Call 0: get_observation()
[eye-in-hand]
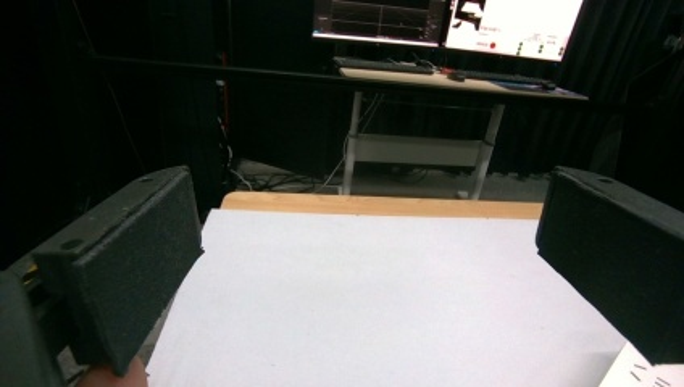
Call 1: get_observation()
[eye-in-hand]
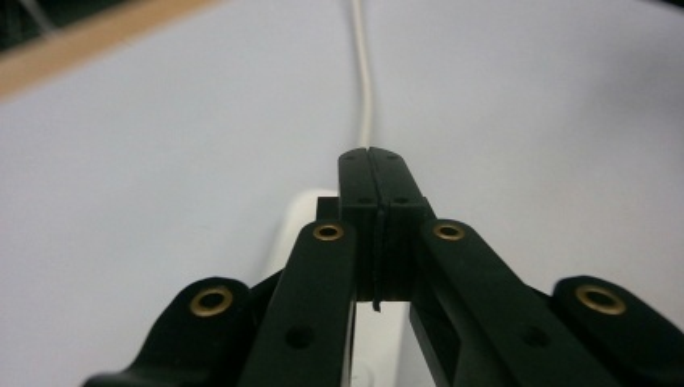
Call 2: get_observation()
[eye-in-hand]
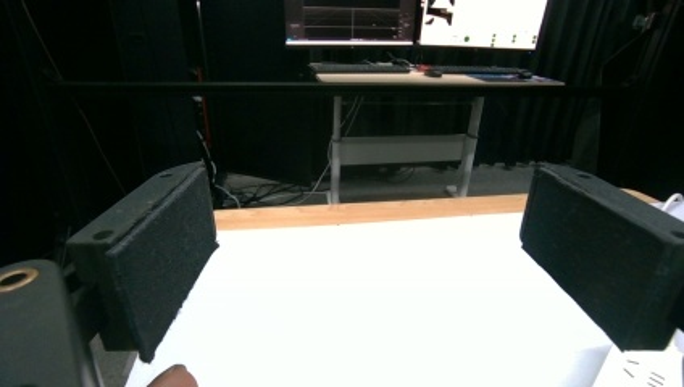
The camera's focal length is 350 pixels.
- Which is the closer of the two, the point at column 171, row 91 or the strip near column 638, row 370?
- the strip near column 638, row 370
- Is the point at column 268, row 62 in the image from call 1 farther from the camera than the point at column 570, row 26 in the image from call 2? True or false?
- false
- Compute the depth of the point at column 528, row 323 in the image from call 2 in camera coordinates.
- approximately 33 cm
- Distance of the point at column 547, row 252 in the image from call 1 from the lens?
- approximately 21 cm
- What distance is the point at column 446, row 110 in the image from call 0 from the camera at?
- approximately 232 cm
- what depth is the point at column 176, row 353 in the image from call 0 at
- approximately 27 cm
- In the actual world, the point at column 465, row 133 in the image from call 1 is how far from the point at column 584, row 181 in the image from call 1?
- approximately 8 cm
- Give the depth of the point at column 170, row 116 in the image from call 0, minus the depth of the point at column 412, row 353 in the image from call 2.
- 111 cm
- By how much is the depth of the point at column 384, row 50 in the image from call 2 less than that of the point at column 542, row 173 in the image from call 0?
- 85 cm
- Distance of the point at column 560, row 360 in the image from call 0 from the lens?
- approximately 30 cm
